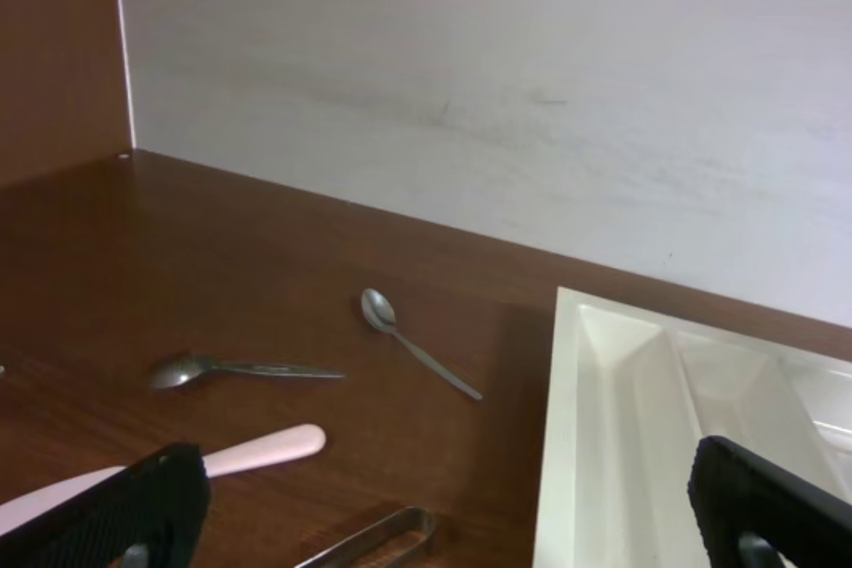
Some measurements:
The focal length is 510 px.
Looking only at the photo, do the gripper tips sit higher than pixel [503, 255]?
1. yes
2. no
2
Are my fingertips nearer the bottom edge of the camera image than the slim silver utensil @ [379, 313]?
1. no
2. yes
2
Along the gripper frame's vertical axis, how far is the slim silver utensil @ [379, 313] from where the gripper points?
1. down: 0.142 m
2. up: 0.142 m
1
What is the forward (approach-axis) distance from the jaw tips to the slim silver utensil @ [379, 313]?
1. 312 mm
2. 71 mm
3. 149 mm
1
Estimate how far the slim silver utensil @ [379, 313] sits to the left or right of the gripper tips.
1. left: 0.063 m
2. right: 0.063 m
1
